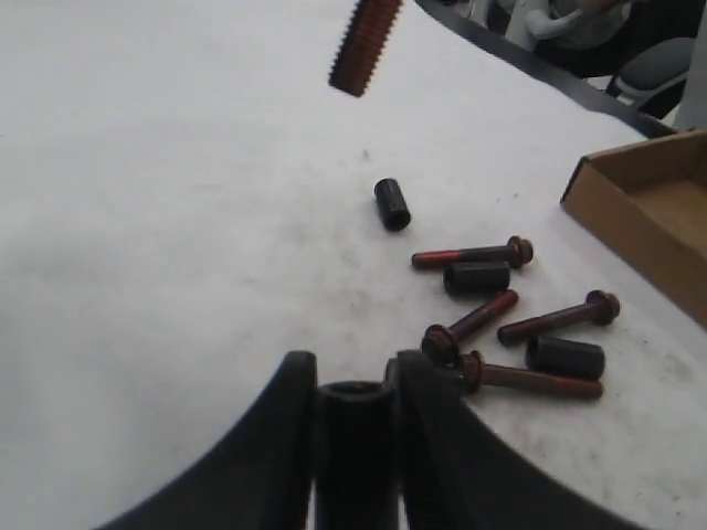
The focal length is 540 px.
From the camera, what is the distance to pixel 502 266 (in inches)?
12.39

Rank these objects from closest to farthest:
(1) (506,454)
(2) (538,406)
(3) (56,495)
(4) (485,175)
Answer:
(1) (506,454) < (3) (56,495) < (2) (538,406) < (4) (485,175)

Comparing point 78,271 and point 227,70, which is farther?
point 227,70

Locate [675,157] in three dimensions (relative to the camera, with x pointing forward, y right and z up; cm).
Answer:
(43.5, 25.6, 6.7)

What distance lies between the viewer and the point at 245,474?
71 millimetres

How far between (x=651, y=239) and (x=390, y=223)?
0.163 meters

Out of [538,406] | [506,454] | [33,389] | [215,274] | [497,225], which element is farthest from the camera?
[497,225]

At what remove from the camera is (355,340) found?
27.8 centimetres

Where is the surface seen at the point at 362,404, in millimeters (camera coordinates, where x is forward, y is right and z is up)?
(101, 2, -30)

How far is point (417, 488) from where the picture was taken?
0.093 metres

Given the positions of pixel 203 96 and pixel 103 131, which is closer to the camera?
pixel 103 131

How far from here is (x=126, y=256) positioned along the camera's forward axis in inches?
11.68

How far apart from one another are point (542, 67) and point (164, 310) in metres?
0.521

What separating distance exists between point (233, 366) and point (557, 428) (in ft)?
0.510

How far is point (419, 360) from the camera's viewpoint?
0.110 metres

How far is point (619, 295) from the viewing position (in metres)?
0.337

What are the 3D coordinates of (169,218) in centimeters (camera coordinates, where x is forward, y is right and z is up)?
(32.7, -11.1, 1.4)

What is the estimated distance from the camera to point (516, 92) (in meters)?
0.554

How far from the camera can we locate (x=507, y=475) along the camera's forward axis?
0.235ft

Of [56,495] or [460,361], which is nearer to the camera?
[56,495]

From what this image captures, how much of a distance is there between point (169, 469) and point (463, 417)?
0.167 meters

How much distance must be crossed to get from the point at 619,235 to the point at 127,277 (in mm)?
306

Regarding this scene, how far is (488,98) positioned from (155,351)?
15.93 inches
